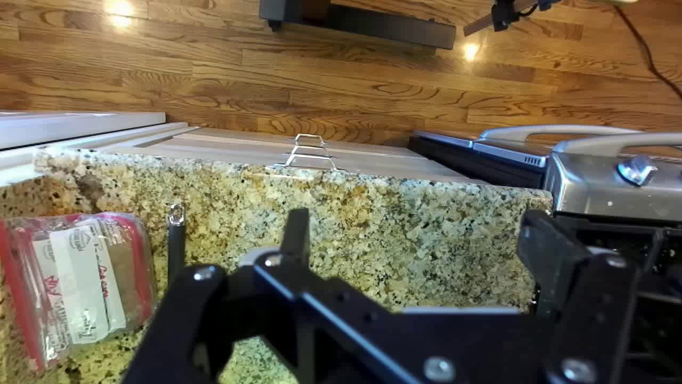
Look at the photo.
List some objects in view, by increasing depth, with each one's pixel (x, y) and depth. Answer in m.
1. clear plastic zip bag: [72, 280], 0.519 m
2. black handled utensil: [176, 216], 0.585 m
3. stainless steel stove: [610, 197], 0.615 m
4. white cabinet drawer: [252, 152], 0.814 m
5. white cabinet drawer: [218, 135], 1.179 m
6. black metal stand: [406, 29], 1.432 m

